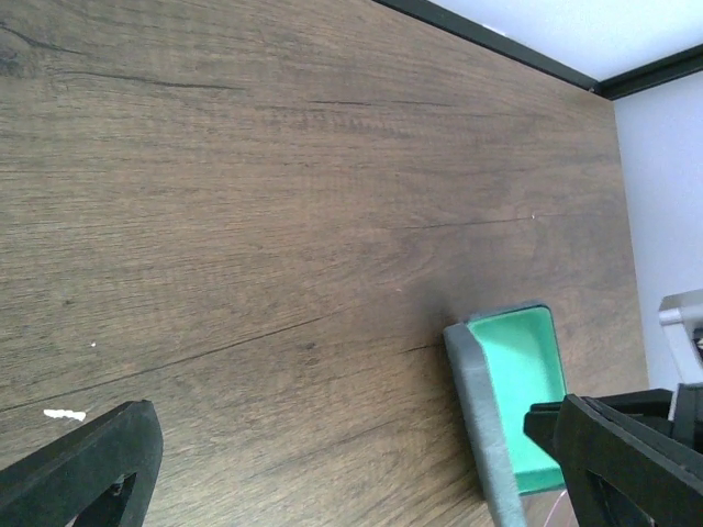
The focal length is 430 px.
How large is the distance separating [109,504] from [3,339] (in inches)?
4.82

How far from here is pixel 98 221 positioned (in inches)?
7.38

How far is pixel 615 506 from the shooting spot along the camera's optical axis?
0.258 ft

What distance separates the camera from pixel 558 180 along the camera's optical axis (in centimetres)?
49.9

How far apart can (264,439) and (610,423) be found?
19.2 centimetres

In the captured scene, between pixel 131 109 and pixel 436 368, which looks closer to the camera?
pixel 131 109

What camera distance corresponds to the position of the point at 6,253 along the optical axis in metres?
0.166

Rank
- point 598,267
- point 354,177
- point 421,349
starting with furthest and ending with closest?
point 598,267
point 421,349
point 354,177

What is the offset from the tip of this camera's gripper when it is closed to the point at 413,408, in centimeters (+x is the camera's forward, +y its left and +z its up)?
(21.3, -4.1, -6.7)

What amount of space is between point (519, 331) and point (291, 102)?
0.238m

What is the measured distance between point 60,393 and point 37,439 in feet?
0.059

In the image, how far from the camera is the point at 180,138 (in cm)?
21.4

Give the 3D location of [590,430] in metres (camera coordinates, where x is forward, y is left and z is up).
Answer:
(0.081, -0.045, -0.031)

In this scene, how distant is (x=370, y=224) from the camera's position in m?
0.296

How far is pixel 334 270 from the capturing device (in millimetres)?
272

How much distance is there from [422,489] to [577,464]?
252 millimetres

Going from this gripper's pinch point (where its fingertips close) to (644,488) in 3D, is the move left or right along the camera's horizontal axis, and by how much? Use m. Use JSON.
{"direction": "right", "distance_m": 0.045}

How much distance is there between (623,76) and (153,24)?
0.708 meters

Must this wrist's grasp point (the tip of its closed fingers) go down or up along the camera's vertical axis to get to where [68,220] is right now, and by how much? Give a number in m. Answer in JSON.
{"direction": "up", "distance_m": 0.055}

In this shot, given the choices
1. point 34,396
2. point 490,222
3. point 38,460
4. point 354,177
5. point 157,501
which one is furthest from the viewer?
point 490,222

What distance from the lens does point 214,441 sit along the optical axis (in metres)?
0.213

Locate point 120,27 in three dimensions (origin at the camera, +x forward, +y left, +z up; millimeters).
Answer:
(200, 111, 113)

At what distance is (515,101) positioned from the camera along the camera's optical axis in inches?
17.63

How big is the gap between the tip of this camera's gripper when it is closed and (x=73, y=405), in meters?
0.144

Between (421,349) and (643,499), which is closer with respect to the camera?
(643,499)

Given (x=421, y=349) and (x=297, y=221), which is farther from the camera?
(x=421, y=349)

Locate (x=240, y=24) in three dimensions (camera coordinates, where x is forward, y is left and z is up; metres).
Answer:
(0.242, 0.066, 0.137)
